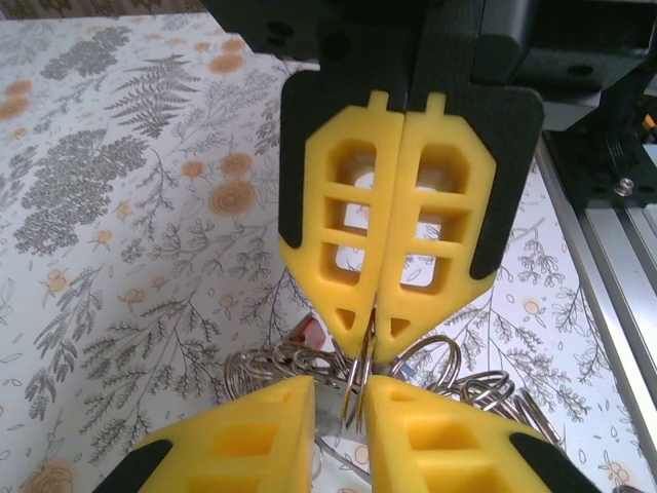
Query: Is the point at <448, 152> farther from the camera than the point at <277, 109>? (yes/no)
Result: No
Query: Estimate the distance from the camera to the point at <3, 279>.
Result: 11.7 inches
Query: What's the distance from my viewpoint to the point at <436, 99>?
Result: 3.1 inches
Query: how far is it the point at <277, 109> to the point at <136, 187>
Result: 6.1 inches
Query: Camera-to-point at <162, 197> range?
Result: 13.3 inches
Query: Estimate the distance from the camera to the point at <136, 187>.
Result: 13.7 inches
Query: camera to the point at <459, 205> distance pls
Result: 3.4 inches
